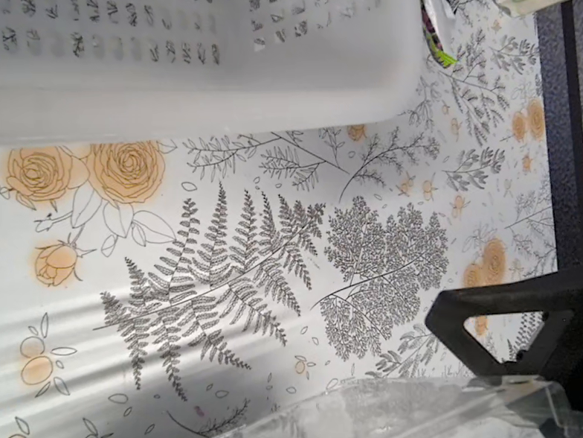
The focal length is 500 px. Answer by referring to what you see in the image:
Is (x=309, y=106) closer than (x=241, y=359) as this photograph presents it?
Yes

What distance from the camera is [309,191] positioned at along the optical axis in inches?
12.96

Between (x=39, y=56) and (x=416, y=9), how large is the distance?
0.171 meters

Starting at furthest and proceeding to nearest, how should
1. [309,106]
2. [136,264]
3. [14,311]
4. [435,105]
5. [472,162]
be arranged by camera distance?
[472,162] → [435,105] → [136,264] → [14,311] → [309,106]

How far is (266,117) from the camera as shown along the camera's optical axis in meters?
0.174

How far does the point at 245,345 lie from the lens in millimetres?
291

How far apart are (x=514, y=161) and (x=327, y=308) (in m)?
0.290

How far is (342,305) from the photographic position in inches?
13.55

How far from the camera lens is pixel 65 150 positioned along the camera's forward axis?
0.754 ft

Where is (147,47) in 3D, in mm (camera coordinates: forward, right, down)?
(252, -73, -81)

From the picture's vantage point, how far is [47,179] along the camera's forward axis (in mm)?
224

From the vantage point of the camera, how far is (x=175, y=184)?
26.6 centimetres

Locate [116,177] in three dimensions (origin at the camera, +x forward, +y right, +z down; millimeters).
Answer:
(245, -86, -19)

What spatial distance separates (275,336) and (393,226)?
5.19 inches

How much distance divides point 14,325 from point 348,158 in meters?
0.228

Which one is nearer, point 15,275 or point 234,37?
point 15,275

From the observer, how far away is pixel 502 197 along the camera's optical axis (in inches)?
19.44

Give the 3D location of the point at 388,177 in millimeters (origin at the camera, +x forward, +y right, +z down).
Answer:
(383, 73, -29)

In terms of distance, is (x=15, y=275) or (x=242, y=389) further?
(x=242, y=389)

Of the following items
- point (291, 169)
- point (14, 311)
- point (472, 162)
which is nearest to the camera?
point (14, 311)

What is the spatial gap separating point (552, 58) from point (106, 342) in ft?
1.959

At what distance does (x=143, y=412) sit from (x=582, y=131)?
1.886ft

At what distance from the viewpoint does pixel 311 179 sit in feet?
1.085
